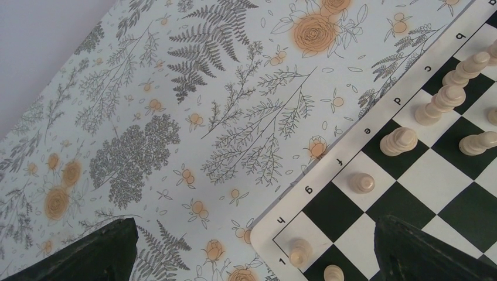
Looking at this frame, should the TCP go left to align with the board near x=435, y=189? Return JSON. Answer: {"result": false}
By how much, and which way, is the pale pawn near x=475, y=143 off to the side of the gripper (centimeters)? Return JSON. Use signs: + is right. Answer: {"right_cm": 16.3}
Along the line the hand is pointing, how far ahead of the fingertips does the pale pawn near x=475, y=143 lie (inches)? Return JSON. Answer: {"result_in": 3.8}
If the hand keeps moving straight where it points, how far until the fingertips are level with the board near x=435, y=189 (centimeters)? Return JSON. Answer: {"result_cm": 9.5}
